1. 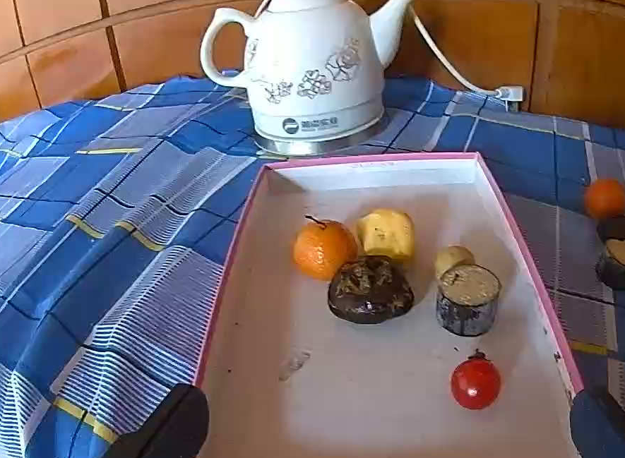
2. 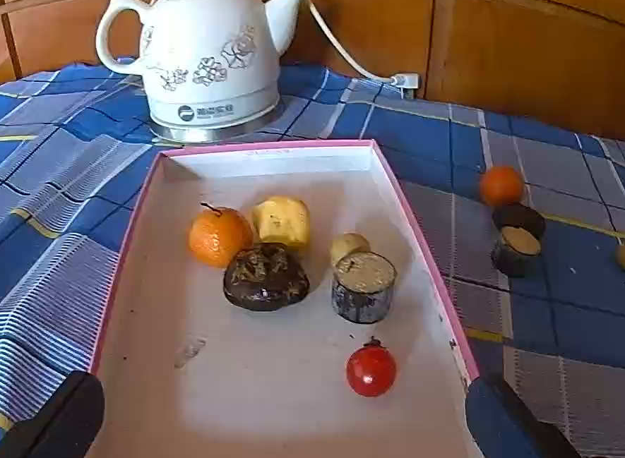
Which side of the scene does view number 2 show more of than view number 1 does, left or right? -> right
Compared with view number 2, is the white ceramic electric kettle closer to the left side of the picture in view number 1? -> no
